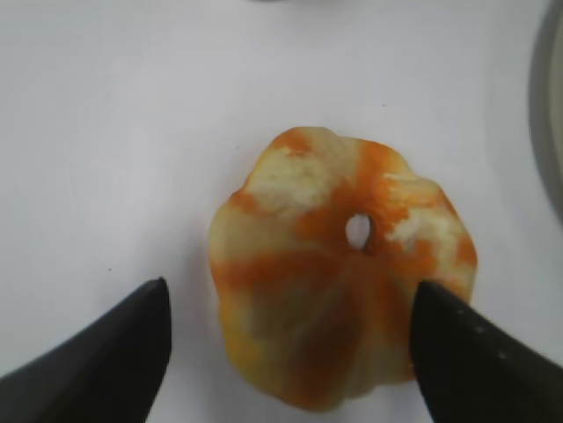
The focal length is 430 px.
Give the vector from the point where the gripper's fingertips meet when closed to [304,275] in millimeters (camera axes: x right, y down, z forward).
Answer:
(4, -9, 11)

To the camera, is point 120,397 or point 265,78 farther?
point 265,78

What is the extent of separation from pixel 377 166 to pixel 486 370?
7.8cm

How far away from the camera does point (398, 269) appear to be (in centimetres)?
14.1

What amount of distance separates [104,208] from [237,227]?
0.180 feet

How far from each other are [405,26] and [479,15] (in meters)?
0.030

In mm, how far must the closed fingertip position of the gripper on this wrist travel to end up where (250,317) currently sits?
17

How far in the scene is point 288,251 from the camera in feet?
0.431

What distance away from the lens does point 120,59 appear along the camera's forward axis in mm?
155

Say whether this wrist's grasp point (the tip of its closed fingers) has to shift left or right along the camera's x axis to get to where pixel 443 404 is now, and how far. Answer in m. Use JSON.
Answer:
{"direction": "right", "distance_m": 0.034}

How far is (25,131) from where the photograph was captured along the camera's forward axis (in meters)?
0.152

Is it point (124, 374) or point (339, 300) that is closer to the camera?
point (124, 374)

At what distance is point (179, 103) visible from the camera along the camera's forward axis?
15.7cm

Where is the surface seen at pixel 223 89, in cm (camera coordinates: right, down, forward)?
(-2.2, -4.0, 15.9)

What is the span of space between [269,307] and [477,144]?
103mm

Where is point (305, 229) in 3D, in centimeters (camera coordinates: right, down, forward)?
(0.7, 0.9, 13.3)

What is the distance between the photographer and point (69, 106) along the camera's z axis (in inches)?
6.03

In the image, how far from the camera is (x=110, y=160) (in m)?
0.155

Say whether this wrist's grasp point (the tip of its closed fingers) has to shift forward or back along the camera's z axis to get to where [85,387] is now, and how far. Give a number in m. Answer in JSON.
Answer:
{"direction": "back", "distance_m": 0.046}

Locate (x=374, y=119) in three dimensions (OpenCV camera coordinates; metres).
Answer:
(0.034, -0.030, 0.165)

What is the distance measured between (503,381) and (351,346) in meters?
0.061

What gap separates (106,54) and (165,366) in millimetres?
108

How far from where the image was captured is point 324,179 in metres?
0.136

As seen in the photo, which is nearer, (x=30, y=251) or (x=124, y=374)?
(x=124, y=374)

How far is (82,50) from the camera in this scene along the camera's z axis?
153 millimetres
